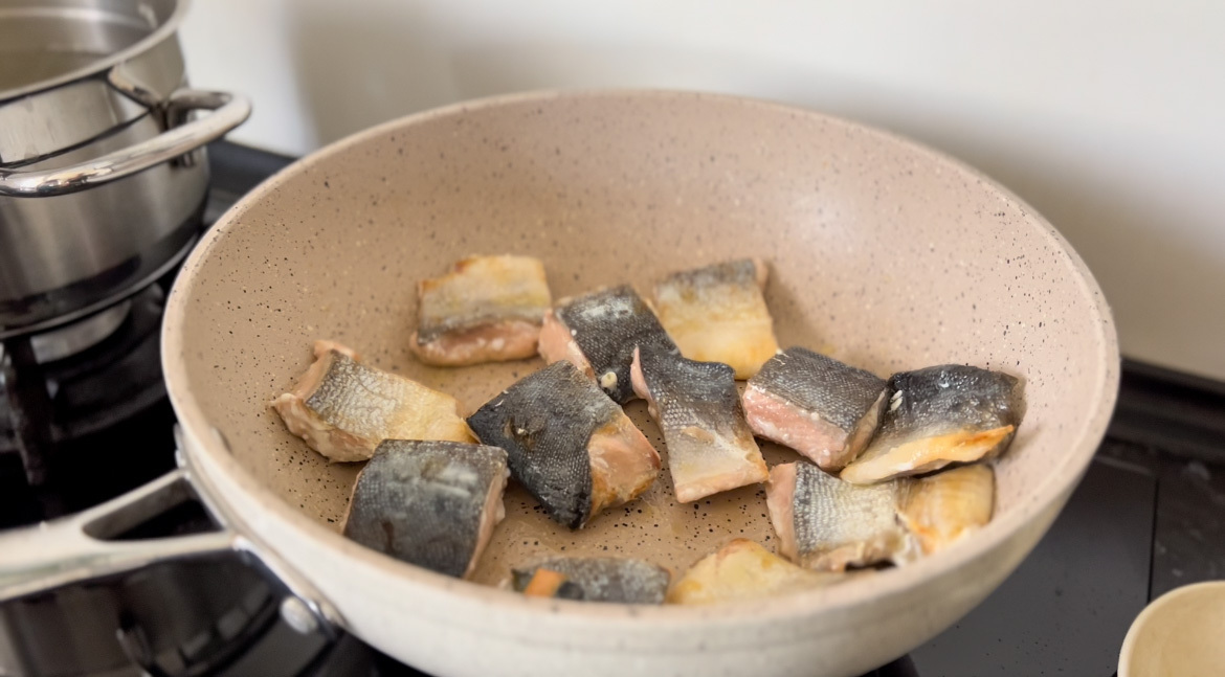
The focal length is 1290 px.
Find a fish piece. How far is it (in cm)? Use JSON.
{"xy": [364, 407], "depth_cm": 42.8}
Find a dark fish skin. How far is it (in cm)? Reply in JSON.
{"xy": [939, 422], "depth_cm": 40.8}
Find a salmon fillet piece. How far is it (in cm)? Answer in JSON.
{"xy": [873, 514], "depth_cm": 39.7}
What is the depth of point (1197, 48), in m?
0.428
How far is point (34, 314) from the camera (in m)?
0.445
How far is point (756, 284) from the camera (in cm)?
47.7
